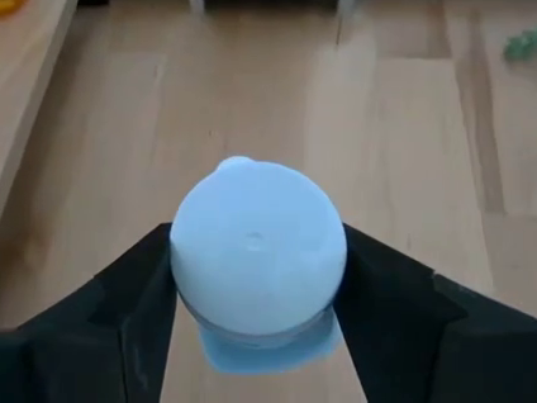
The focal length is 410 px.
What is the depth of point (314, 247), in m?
0.085
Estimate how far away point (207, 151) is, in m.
0.253
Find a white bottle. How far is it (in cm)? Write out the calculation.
Pixel: (257, 227)
Endpoints: (257, 161), (257, 371)
Size in the image = 371 - 161 = 210 px
Actual size ~ 4.9 cm
Depth = focal length * actual size / size in the image = 410 * 4.9 / 210 = 9.6 cm
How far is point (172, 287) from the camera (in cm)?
8.8
